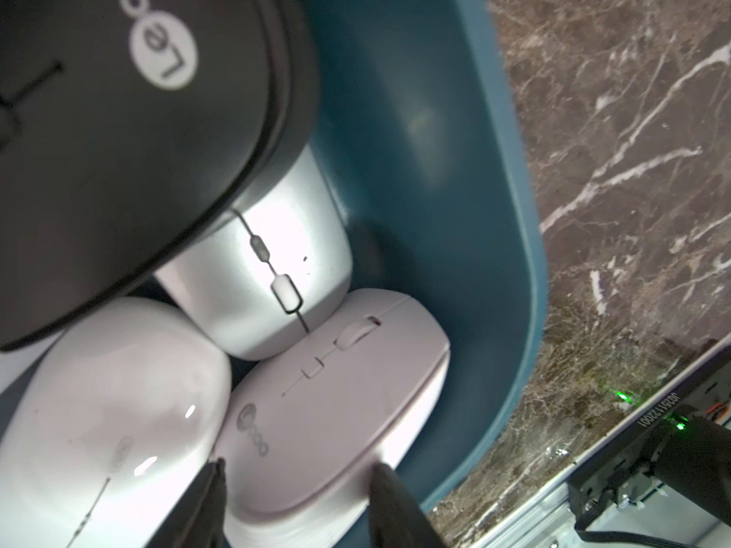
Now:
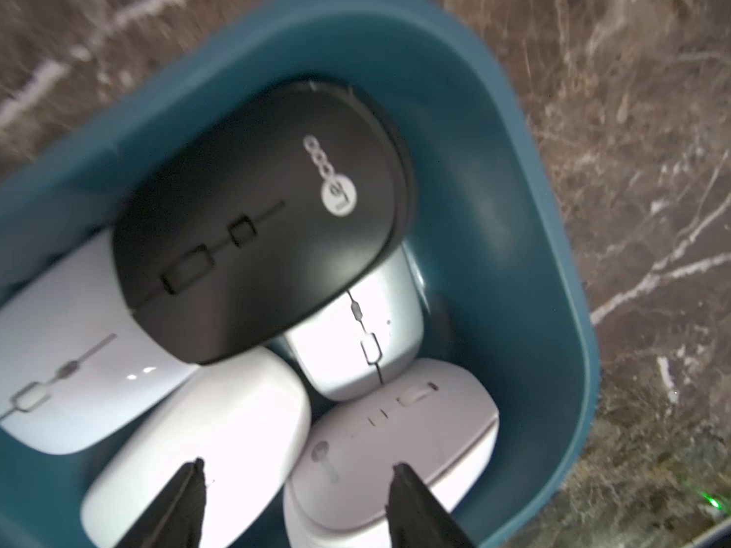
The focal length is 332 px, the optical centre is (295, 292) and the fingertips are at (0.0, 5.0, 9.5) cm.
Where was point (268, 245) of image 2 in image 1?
[49, 143]
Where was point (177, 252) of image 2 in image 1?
out of view
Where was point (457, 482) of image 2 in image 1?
[405, 430]
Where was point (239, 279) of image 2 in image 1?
[20, 206]
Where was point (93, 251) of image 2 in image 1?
out of view
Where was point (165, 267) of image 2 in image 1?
out of view
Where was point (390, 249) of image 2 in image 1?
[278, 144]
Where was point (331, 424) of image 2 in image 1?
[256, 383]
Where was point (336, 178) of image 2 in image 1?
[153, 17]
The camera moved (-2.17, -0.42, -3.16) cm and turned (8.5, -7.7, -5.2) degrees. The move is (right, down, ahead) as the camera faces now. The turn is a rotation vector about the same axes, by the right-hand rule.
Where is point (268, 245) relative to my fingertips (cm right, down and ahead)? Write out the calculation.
In image 1: (49, 143)
Lens distortion: small
Without the rotation = (49, 143) rotated by (-8.5, 7.7, 5.2) degrees = (133, 191)
Parallax in x = 133 - 268 = -135 px
Pixels from centre = 133 - 295 = -162 px
Depth = (focal length * move right - pixels from centre * move ahead) / parallax = (332 * (-2.17) - (-162) * (-3.16)) / (-135) = (-720.44 - 511.92) / (-135) = -1232.36 / (-135) = 9.1 cm
Right of the camera = (x - centre x) * depth / focal length = (268 - 295) * 9.1 / 332 = -0.7 cm
Down from the camera = (y - centre y) * depth / focal length = (245 - 292) * 9.1 / 332 = -1.3 cm
Offset = (right, down, depth) - fingertips = (-0.7, -1.3, 9.1) - (0.0, 5.0, 9.5) = (-0.7, -6.3, -0.4) cm
If I closed now, would that point be between the fingertips? no
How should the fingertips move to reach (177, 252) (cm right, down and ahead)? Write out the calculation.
In image 1: out of view, so can't triangulate
Depth by eye: about 9.6 cm
Right of the camera = (x - centre x) * depth / focal length = (177 - 295) * 9.6 / 332 = -3.4 cm
Down from the camera = (y - centre y) * depth / focal length = (252 - 292) * 9.6 / 332 = -1.2 cm
Offset = (right, down, depth) - fingertips = (-3.4, -1.2, 9.6) - (0.0, 5.0, 9.5) = (-3.4, -6.2, 0.1) cm
If I closed now, would that point be between the fingertips? no
